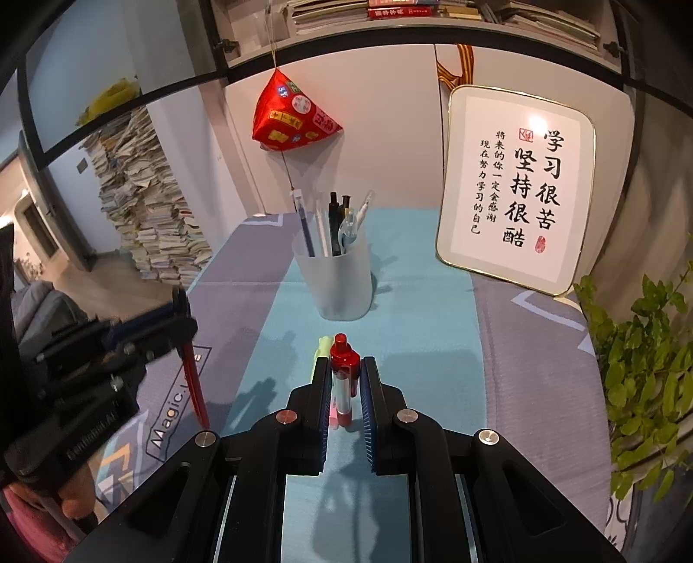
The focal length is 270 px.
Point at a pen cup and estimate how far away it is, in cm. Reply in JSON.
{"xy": [338, 282], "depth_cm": 25.8}
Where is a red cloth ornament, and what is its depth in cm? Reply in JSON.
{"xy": [287, 120], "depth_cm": 43.4}
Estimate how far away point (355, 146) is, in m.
0.564
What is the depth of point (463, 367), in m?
0.236
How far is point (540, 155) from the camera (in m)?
0.215
